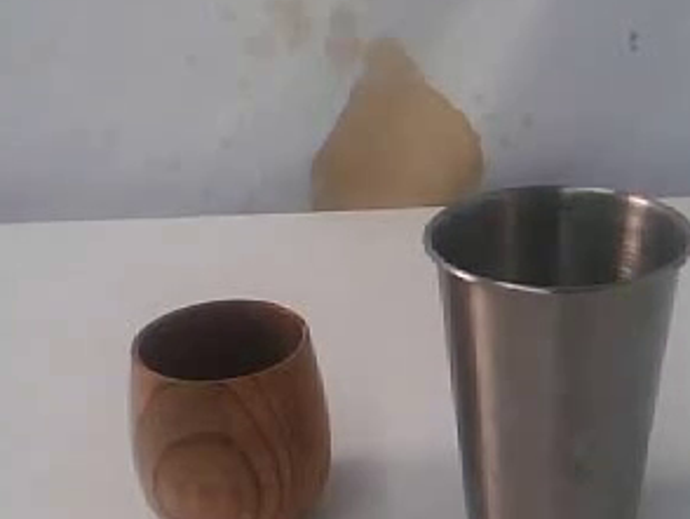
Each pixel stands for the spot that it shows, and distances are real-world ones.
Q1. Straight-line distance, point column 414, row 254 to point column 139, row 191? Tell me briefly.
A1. Close to 18.9 cm.

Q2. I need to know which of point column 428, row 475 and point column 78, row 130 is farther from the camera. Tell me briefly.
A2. Point column 78, row 130, by depth.

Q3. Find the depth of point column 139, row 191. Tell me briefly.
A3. Roughly 73.1 cm from the viewpoint.

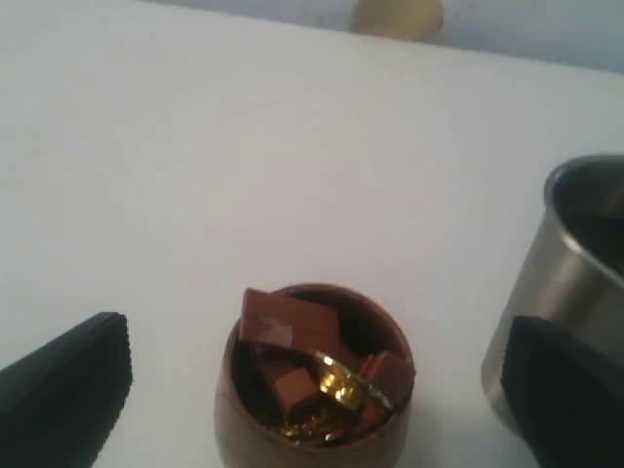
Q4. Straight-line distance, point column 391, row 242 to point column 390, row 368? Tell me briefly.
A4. Close to 16.2 cm.

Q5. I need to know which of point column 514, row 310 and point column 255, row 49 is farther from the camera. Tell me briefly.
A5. Point column 255, row 49, by depth.

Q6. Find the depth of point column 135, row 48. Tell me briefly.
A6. Roughly 50.1 cm from the viewpoint.

